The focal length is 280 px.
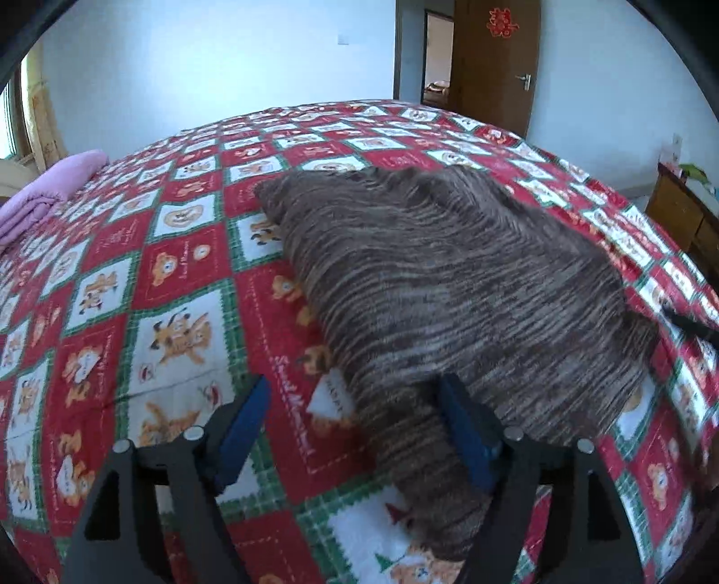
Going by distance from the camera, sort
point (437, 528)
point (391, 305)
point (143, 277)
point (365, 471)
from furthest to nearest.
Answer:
point (143, 277), point (391, 305), point (365, 471), point (437, 528)

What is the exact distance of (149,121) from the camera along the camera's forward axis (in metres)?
1.114

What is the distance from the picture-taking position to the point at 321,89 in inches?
60.68

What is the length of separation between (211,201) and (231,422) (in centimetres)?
29.1

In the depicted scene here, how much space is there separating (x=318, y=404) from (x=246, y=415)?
49 mm

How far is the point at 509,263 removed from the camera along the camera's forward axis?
16.8 cm

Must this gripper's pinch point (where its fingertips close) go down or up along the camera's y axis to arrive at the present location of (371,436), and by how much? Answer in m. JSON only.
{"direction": "down", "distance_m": 0.020}

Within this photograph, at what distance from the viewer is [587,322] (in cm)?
13.3

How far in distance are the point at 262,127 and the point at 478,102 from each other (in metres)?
2.325

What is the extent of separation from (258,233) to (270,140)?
34.0 cm

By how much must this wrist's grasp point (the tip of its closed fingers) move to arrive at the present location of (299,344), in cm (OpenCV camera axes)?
(-2.9, -1.3, 2.3)

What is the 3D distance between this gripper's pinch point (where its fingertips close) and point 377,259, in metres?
0.065

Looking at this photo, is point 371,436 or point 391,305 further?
point 391,305

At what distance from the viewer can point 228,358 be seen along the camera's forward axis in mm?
145

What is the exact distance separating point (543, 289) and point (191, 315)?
0.240 metres

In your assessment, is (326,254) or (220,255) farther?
(220,255)

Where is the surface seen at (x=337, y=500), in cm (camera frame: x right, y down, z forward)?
(-0.6, 8.3, 9.6)

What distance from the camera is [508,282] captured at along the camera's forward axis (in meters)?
0.156

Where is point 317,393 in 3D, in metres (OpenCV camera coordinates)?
(-0.017, 0.044, 0.134)

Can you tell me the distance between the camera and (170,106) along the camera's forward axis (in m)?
1.131

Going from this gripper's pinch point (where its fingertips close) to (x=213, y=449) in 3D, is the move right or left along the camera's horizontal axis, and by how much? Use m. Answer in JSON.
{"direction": "left", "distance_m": 0.040}

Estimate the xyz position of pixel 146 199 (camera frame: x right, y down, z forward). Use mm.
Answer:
(-303, -158, 301)

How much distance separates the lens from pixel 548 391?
10.8 centimetres

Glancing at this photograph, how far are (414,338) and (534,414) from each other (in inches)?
2.82

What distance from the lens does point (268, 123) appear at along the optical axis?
2.015ft

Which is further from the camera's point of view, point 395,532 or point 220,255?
point 220,255

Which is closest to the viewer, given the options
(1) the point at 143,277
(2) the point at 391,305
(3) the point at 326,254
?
(2) the point at 391,305
